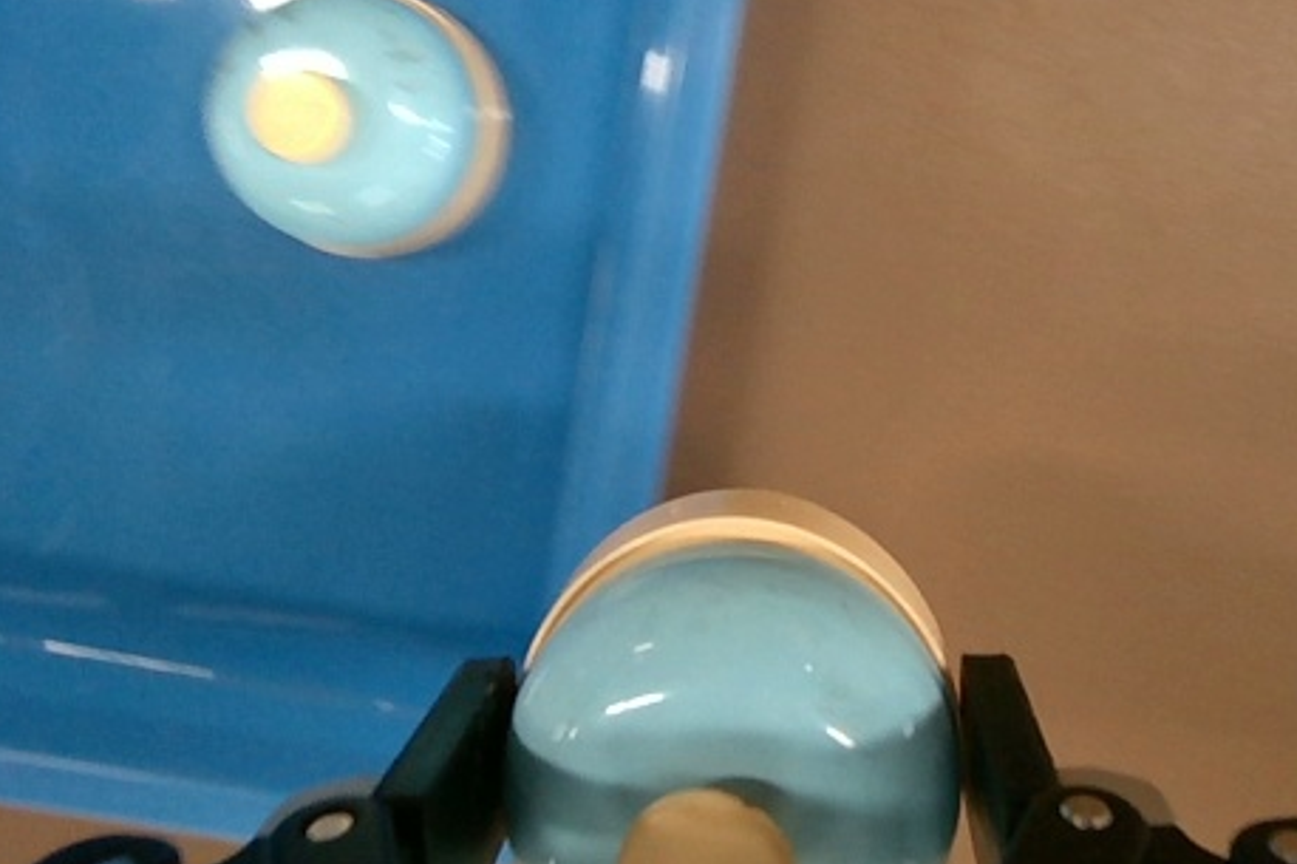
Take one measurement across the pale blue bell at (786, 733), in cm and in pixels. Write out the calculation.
Actual size ≈ 5.4 cm
Opposite edges: (511, 733), (955, 733)
Apparent size = 955 - 511 = 444 px
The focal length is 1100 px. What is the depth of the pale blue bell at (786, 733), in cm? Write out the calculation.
Distance = focal length * actual size / apparent size = 1100 * 5.4 / 444 = 13.4 cm
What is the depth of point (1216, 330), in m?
0.275
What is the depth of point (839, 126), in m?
0.269
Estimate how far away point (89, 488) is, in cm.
27.7
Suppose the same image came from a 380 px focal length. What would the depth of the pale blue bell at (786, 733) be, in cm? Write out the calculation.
Distance = focal length * actual size / apparent size = 380 * 5.4 / 444 = 4.6 cm
